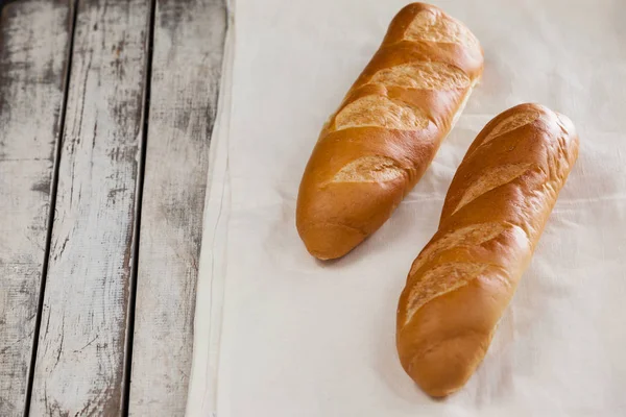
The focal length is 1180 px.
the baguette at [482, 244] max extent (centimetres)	27
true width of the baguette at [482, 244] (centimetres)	8
